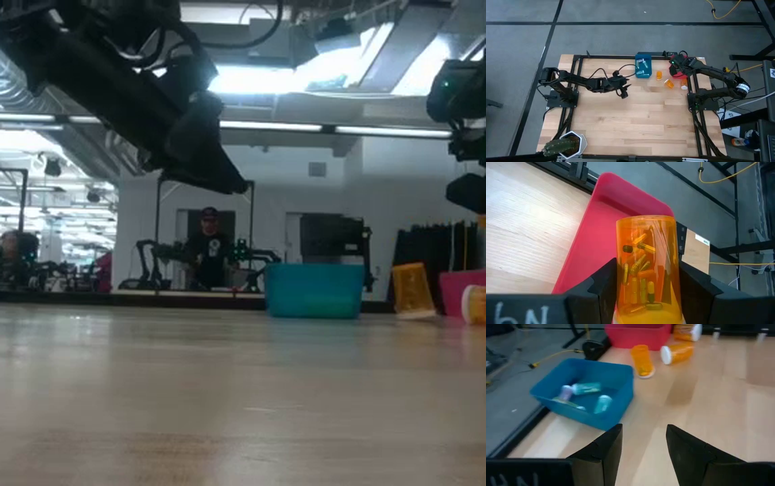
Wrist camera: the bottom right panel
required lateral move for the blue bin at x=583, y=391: left
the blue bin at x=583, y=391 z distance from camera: 14 inches
